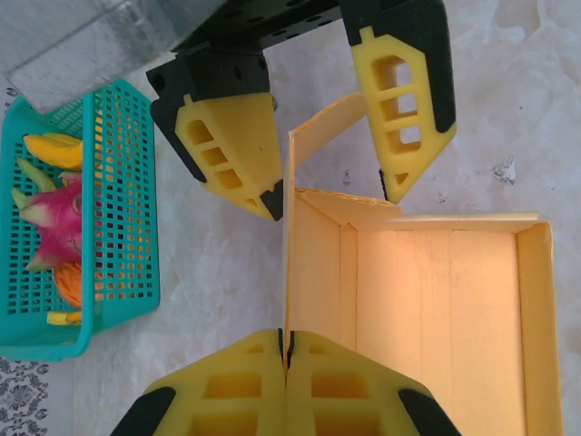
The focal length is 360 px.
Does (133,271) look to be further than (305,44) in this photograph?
Yes

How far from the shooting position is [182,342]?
0.399 metres

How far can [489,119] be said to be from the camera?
23.9 cm

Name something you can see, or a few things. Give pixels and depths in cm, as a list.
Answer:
- paper box (436,309): 23.0 cm

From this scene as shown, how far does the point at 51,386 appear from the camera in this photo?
1.681 feet

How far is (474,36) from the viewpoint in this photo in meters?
0.250

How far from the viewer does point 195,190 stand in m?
0.411

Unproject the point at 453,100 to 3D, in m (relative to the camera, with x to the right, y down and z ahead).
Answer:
(0.050, -0.035, 0.104)

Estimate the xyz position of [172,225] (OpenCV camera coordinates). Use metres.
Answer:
(-0.136, 0.006, 0.432)

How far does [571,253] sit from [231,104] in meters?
0.210

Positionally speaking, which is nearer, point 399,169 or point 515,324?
point 399,169

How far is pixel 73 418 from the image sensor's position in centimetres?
52.4

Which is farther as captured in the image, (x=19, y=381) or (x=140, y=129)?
(x=19, y=381)

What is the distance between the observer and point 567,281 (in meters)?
0.206

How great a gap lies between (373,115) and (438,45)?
0.026 meters

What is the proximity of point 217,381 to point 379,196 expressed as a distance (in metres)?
0.233

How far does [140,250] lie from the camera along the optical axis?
16.21 inches

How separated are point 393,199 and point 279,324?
0.222 meters
